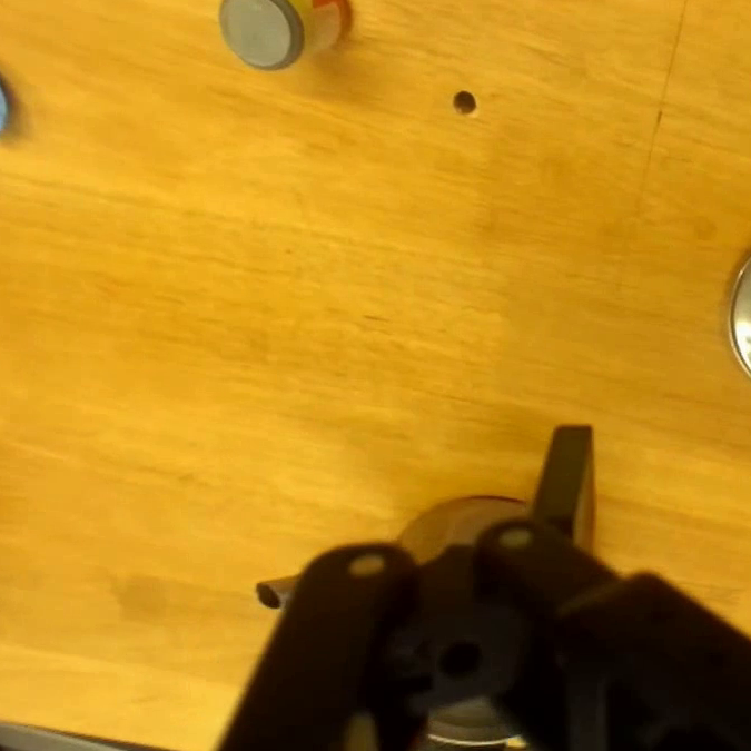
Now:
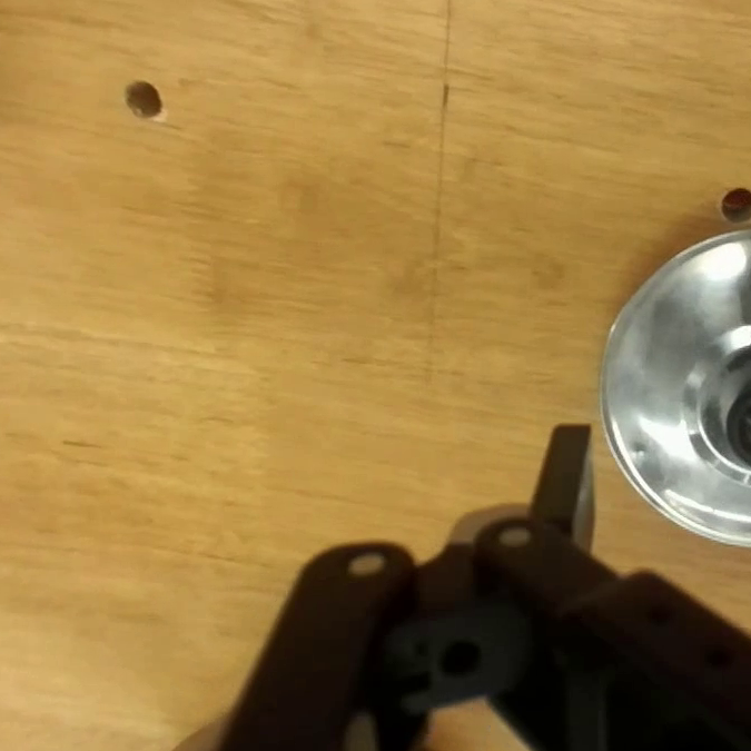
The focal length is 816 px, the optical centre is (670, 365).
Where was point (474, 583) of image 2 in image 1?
on the gripper
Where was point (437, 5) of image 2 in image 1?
[662, 62]
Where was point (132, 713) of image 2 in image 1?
[376, 502]
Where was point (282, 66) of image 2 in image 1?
[556, 89]
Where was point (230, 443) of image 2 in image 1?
[480, 324]
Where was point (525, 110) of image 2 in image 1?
[706, 130]
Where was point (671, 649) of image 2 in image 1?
on the gripper
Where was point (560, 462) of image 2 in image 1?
on the gripper
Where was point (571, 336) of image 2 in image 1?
[713, 269]
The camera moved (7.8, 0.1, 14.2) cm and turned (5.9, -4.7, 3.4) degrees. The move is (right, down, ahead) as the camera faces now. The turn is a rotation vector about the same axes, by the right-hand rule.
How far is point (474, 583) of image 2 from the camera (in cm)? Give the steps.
In image 1: it moves with the camera, so can't triangulate
Estimated depth ≈ 11.0 cm
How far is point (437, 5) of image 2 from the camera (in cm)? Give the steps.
In image 1: (662, 62)
Lens distortion: small
With the camera's turn undone = (662, 62) rotated by (-5.9, 4.7, -3.4) degrees = (713, 153)
Parallax in x = 713 − 437 = 276 px
Pixels from centre = 713 − 670 = 43 px
Depth = (focal length × move right − pixels from centre × move ahead) ÷ parallax = (816 × 7.8 − 43 × 14.2) ÷ 276 = (6364.8 − 610.6) ÷ 276 = 5754.2 ÷ 276 = 20.8 cm
